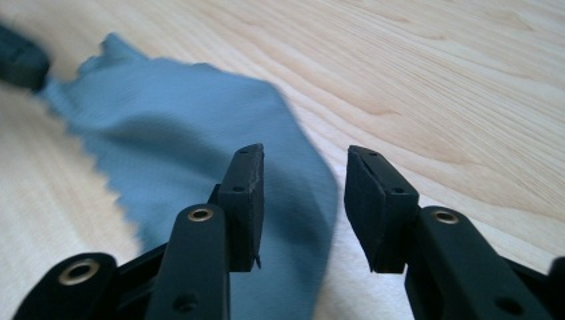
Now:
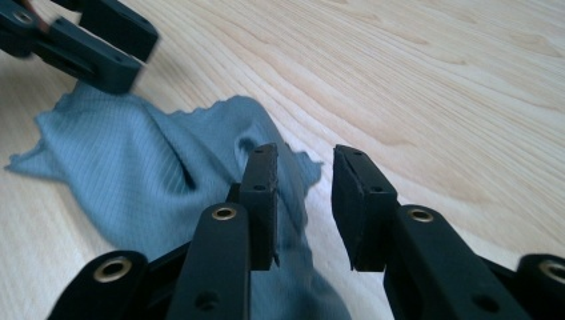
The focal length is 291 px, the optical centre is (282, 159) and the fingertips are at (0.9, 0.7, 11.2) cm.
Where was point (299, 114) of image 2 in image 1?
[286, 89]
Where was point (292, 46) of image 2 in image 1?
[277, 26]
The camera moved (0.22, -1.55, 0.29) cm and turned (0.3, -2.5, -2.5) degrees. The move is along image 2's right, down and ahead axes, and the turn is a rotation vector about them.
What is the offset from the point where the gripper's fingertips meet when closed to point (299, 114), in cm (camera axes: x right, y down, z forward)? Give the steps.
Match in image 1: (286, 89)
Lens distortion: small
Without the rotation = (286, 89) rotated by (-0.3, 2.5, 2.5) degrees = (302, 91)
Shift in y = 91 − 114 = -23 px
Pixels from centre = 91 − 159 = -68 px
Depth = (focal length × move down − pixels from centre × move ahead) ÷ shift = (291 × (-1.55) − (-68) × 0.29) ÷ (-23) = (-451.05 − (-19.72)) ÷ (-23) = -431.33 ÷ (-23) = 18.8 cm
Right of the camera = (x − centre x) × depth ÷ focal length = (299 − 282) × 18.8 ÷ 291 = 1.1 cm
Down from the camera = (y − centre y) × depth ÷ focal length = (114 − 159) × 18.8 ÷ 291 = -2.9 cm
From the fingertips = (right, down, depth) − fingertips = (1.1, -2.9, 18.8) − (0.9, 0.7, 11.2) = (0.2, -3.6, 7.6) cm
Would closing now pinch that exact spot? no
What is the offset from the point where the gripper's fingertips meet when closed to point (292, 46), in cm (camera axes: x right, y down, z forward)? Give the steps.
Match in image 1: (277, 26)
Lens distortion: small
Without the rotation = (277, 26) rotated by (-0.3, 2.5, 2.5) degrees = (295, 28)
Shift in y = 28 − 46 = -18 px
Pixels from centre = 28 − 159 = -131 px
Depth = (focal length × move down − pixels from centre × move ahead) ÷ shift = (291 × (-1.55) − (-131) × 0.29) ÷ (-18) = (-451.05 − (-37.99)) ÷ (-18) = -413.06 ÷ (-18) = 22.9 cm
Right of the camera = (x − centre x) × depth ÷ focal length = (292 − 282) × 22.9 ÷ 291 = 0.8 cm
Down from the camera = (y − centre y) × depth ÷ focal length = (46 − 159) × 22.9 ÷ 291 = -8.9 cm
From the fingertips = (right, down, depth) − fingertips = (0.8, -8.9, 22.9) − (0.9, 0.7, 11.2) = (-0.1, -9.6, 11.7) cm
Would closing now pinch that exact spot? no
